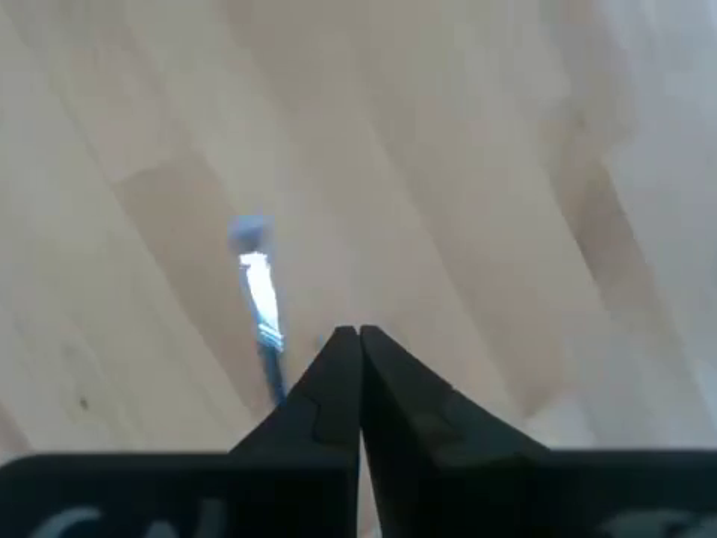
the thin makeup brush at 260,305 vs the spot at 160,505 nearer - The spot at 160,505.
farther from camera (the spot at 268,148 vs the spot at 490,332) - The spot at 490,332.
the spot at 85,440 range from camera - 8.8 inches.
